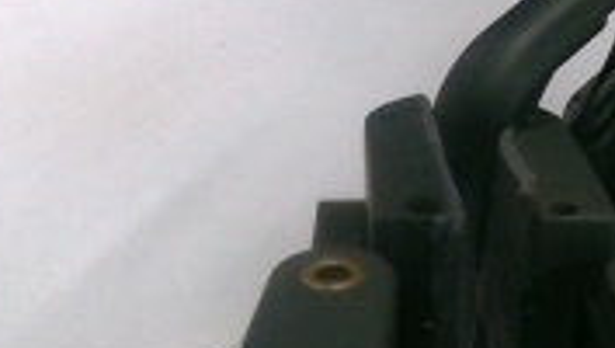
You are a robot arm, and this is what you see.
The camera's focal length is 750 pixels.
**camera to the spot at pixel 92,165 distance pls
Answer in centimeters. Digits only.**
35.0

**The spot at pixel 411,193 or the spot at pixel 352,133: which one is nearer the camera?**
spot at pixel 411,193

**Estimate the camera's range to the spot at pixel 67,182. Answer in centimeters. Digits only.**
34.2

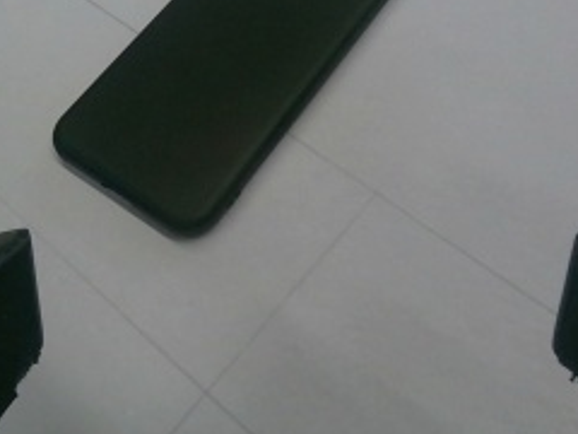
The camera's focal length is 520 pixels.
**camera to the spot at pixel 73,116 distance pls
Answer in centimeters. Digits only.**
19.8

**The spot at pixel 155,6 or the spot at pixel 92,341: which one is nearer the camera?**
spot at pixel 92,341

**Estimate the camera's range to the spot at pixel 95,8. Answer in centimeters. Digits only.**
23.4

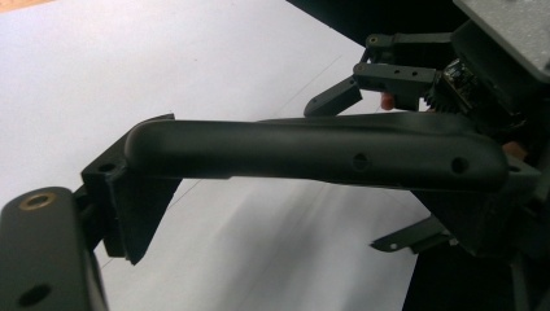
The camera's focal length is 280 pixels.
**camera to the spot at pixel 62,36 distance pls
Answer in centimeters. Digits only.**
31.1

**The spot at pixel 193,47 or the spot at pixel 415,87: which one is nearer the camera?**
spot at pixel 415,87

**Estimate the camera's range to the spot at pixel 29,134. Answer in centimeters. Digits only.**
23.7

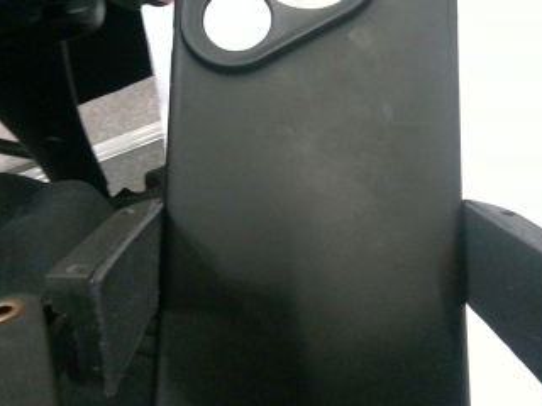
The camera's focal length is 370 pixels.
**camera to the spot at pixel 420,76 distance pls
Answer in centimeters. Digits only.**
8.5

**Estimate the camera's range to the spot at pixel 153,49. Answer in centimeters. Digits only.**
39.8

